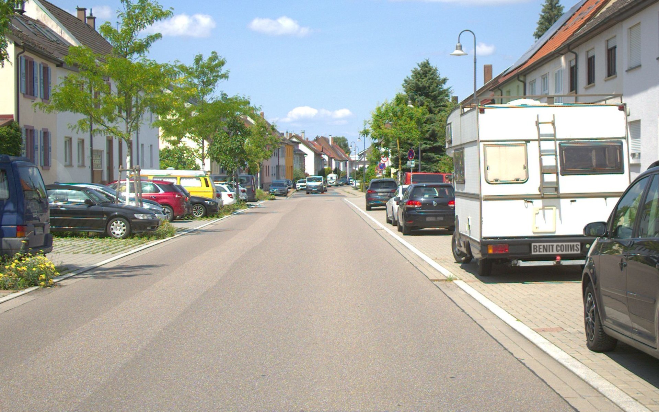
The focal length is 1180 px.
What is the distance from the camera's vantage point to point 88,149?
2301 inches

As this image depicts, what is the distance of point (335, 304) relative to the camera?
14702 millimetres

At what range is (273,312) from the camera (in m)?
13.8

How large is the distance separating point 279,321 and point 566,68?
3990 cm

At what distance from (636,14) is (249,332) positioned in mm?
27208

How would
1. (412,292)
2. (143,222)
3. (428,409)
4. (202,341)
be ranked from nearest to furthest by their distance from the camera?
(428,409) < (202,341) < (412,292) < (143,222)

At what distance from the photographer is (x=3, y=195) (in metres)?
19.0

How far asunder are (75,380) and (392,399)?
2.57 meters

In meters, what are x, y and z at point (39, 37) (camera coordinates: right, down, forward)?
(-12.08, -6.87, 49.40)

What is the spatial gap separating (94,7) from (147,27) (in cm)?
4533

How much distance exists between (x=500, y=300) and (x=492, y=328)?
2.61 meters

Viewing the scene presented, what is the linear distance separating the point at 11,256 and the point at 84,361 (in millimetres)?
8456

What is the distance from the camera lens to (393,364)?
9.90 m

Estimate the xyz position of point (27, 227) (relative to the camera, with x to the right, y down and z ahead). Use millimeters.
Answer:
(-4801, 405, 18838)

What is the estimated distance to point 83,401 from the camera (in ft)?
27.2

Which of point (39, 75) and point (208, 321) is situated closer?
point (208, 321)

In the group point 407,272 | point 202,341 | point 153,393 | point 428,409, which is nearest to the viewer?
point 428,409

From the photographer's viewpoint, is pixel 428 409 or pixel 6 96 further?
pixel 6 96

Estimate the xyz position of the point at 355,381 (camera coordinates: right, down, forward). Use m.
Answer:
(0.21, 1.37, 8.99)

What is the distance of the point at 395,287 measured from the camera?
17.0 meters

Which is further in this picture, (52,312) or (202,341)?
(52,312)

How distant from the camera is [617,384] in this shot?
8.76 meters

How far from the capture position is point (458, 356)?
10.5 m
